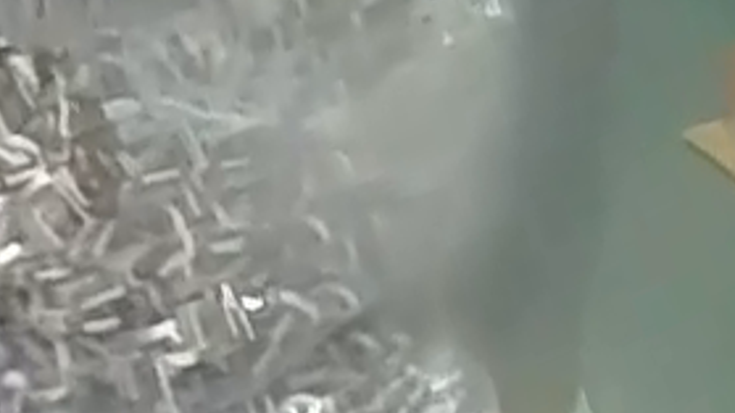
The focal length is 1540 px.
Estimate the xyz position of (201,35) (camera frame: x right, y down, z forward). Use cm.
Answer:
(-5.8, -6.0, 54.7)

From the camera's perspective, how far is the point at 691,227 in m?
0.761

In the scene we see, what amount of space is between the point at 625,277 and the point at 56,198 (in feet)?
1.168

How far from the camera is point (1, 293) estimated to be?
0.483m

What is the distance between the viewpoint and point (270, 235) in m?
0.471

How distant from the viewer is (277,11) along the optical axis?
55.4 cm

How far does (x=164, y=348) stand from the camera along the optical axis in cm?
47.1

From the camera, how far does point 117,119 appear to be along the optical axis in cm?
50.5

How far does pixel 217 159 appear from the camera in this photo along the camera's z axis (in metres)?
0.496

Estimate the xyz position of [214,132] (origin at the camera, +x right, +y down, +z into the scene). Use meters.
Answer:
(-0.048, -0.024, 0.499)

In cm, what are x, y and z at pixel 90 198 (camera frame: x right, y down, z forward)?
(-8.4, -0.3, 47.9)

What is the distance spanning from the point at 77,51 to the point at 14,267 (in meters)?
0.094

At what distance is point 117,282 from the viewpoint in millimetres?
473

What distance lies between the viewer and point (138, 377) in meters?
0.479
